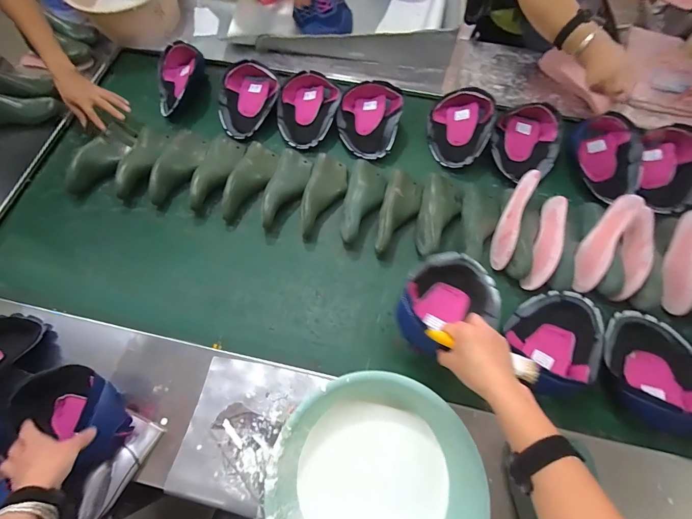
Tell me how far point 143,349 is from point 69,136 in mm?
658

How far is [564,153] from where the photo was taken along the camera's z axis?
83.8 centimetres

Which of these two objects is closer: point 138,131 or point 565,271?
point 565,271

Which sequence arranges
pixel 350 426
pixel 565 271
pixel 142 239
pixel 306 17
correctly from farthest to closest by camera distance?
pixel 306 17, pixel 142 239, pixel 565 271, pixel 350 426

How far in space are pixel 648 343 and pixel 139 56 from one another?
1499mm

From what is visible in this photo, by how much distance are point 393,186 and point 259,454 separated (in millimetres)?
599

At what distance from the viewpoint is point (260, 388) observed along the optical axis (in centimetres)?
63.5

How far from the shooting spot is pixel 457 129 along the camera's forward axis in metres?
0.866

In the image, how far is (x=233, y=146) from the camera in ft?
2.806

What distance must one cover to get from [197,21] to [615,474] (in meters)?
1.554

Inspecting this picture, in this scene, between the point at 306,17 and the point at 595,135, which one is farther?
the point at 306,17

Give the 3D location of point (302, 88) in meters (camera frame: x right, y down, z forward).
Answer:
(-0.117, -0.458, 0.900)

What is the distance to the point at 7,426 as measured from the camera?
559 mm

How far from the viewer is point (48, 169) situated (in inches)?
33.93

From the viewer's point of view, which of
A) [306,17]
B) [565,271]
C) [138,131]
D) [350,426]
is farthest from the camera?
[306,17]

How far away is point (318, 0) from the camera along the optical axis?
37.71 inches

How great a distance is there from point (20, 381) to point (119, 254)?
0.286 m

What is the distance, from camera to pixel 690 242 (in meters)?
0.689

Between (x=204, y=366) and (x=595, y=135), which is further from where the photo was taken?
(x=595, y=135)

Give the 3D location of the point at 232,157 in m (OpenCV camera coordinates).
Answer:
(-0.283, -0.254, 0.833)

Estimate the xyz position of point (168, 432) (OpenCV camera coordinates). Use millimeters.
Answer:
(-323, 314, 612)

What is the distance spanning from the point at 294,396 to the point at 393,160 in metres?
0.604

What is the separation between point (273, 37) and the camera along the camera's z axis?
92.5 centimetres
